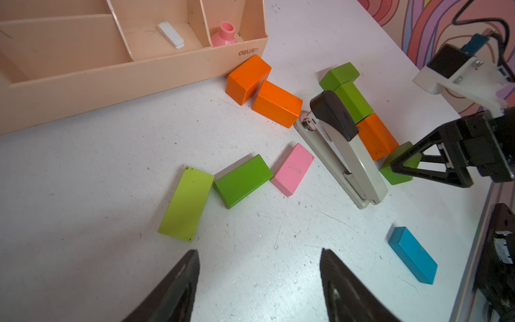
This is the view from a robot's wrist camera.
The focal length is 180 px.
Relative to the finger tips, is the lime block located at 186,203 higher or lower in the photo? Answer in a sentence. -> In the photo, the lime block located at 186,203 appears higher than the finger tips.
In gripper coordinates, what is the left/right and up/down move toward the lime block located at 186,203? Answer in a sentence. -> Shift 6.5 cm to the left and 2.0 cm down.
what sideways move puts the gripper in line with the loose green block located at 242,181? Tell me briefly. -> Probably 1.7 cm to the left.
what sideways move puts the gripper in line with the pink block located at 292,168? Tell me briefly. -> Probably 4.0 cm to the right.
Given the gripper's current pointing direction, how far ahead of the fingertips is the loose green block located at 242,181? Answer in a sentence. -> It's 9.5 cm.
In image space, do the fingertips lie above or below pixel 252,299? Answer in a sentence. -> The fingertips appear above pixel 252,299 in the shot.
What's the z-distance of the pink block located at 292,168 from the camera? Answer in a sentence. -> It's roughly 21.3 cm from the lens.
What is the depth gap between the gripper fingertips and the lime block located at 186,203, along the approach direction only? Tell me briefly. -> Something like 6.7 cm.
